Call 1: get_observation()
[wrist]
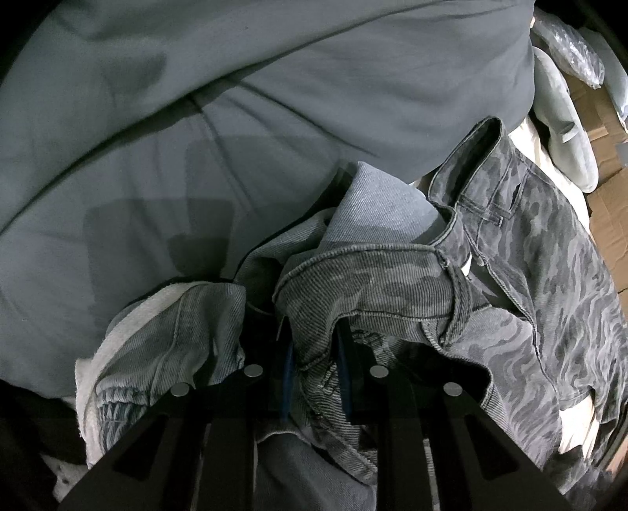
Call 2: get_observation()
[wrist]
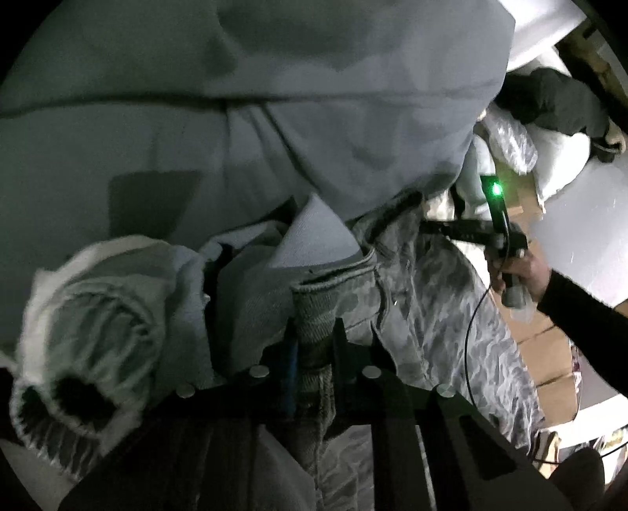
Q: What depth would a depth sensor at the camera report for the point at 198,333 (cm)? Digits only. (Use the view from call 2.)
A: 12.5
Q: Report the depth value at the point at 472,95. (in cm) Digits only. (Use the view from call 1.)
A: 17.1
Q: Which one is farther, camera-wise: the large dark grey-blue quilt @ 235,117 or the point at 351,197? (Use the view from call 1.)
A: point at 351,197
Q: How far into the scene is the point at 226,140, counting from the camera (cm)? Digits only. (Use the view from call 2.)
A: 13.6
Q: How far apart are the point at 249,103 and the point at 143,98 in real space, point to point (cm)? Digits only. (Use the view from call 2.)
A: 6.9
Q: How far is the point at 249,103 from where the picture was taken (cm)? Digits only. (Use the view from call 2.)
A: 12.5
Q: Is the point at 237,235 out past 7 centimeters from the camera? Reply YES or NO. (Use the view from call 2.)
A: YES
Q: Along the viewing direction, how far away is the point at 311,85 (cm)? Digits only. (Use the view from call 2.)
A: 12.7
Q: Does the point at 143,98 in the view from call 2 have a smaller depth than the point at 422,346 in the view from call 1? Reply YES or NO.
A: YES
